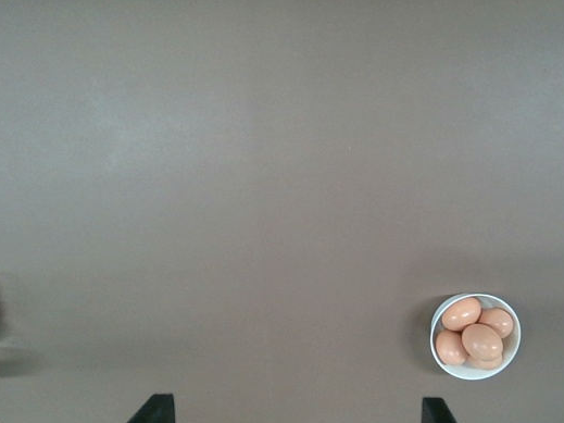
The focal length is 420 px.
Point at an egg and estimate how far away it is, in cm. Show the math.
Location: (463, 313)
Edges: (442, 324), (480, 304)
Apparent span = √((480 - 442)² + (324 - 304)²) = 43 px
Physical span ≈ 5.6 cm
Depth = focal length · physical span / apparent span = 420 · 5.6 / 43 = 54.7 cm
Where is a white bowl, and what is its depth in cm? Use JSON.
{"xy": [463, 371], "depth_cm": 55.3}
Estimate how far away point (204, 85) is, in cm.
53.0
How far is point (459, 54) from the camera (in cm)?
52.4
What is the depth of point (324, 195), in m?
0.555
